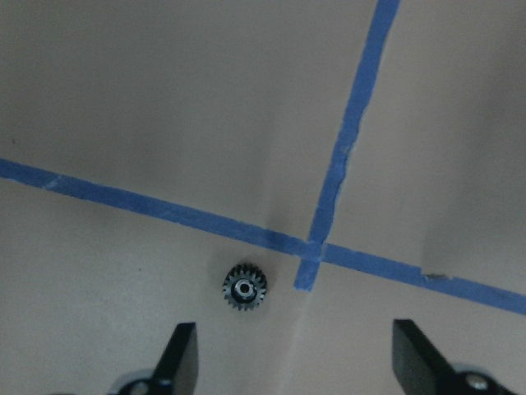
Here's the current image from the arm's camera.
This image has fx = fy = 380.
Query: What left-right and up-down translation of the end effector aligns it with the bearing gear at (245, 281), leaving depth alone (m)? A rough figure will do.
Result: Left: 0.02 m; up: 0.01 m.
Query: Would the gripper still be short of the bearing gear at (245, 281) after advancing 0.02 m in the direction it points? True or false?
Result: True.
